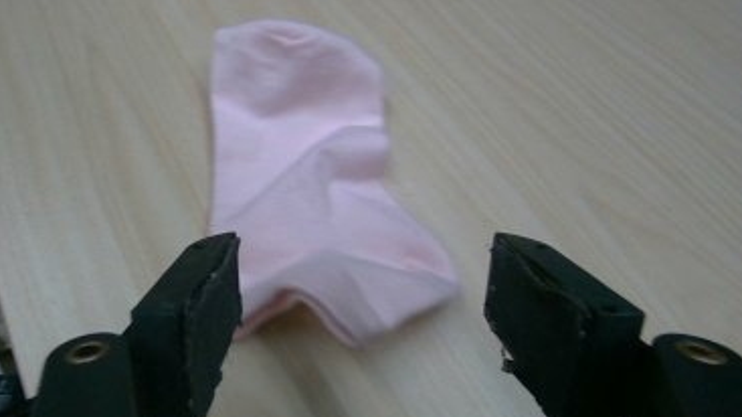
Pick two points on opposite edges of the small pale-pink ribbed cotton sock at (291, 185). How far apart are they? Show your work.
True size: about 8.2 cm
Edges: (213, 210), (387, 156)
Apparent size = sqrt((387 - 213)^2 + (210 - 156)^2) = 182 px
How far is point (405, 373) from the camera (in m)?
0.162
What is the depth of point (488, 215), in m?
0.199
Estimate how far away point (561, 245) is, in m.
0.196
